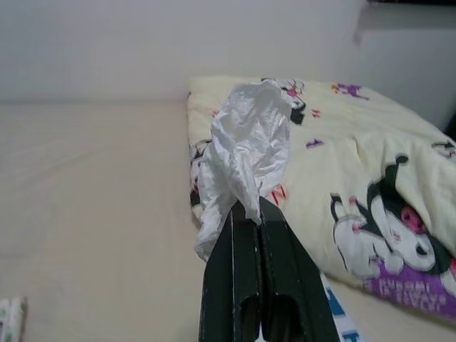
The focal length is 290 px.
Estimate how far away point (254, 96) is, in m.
0.117
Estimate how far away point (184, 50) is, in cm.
90.7
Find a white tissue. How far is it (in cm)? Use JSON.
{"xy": [238, 174], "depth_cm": 9.5}
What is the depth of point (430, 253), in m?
0.388
